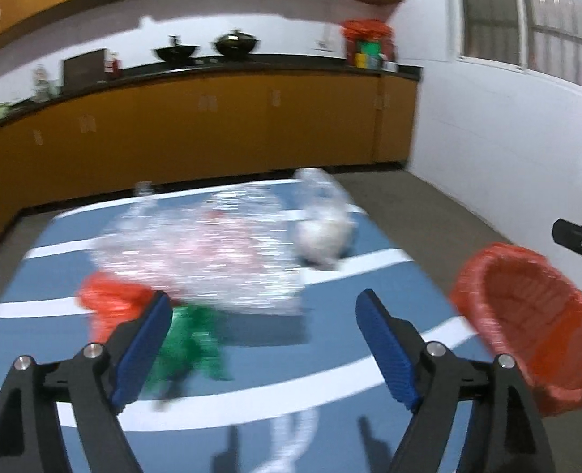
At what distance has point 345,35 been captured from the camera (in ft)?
5.801

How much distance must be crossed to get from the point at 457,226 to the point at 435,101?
36.94 inches

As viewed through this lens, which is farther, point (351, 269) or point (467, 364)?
point (351, 269)

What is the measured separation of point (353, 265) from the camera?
0.315 metres

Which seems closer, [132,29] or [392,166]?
[132,29]

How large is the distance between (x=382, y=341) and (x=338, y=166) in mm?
2059

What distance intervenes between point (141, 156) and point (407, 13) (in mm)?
2265

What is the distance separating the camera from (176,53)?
132.3cm

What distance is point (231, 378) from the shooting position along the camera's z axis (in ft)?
0.623

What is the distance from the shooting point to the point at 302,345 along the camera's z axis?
0.726 ft

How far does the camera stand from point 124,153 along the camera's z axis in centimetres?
137.9

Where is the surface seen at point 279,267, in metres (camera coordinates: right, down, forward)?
(-0.010, 0.025, 0.224)

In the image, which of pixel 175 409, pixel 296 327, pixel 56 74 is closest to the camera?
pixel 175 409

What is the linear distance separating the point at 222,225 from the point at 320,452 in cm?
22.0

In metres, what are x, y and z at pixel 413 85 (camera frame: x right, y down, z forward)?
(0.955, -1.114, 1.696)

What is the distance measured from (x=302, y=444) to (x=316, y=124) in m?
1.760

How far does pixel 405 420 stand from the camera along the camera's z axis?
0.518ft

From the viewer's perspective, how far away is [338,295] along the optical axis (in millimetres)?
272

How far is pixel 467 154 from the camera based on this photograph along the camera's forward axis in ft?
4.819

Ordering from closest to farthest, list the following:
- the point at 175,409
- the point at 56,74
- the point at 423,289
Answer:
the point at 175,409
the point at 423,289
the point at 56,74

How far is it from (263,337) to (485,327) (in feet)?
0.737

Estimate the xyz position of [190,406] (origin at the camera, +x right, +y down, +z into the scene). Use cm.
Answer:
(-7.0, 12.6, 16.4)
